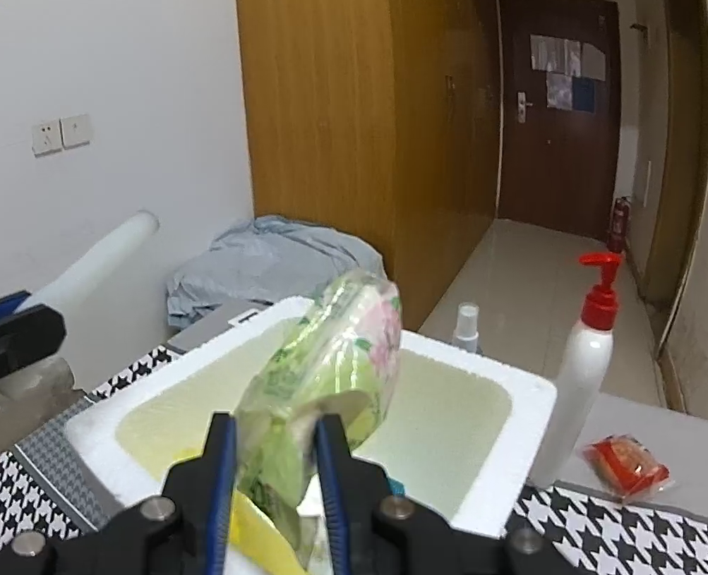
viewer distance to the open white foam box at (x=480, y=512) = 13.4 centimetres
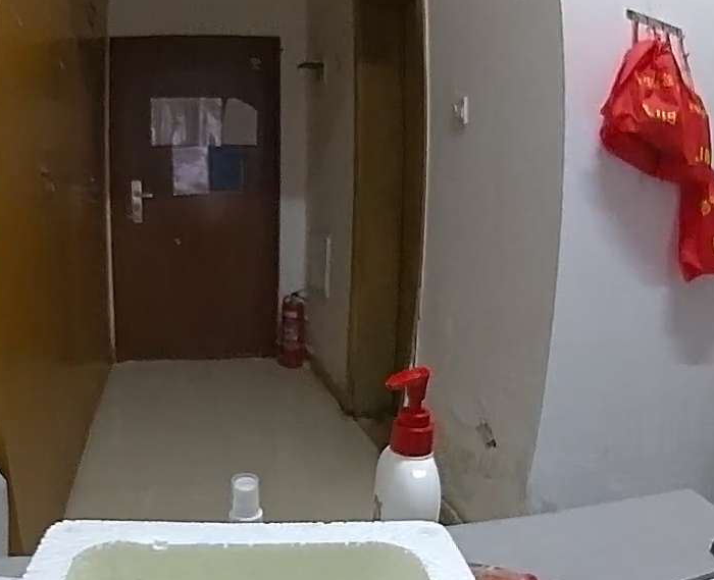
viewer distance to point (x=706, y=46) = 147.3 centimetres
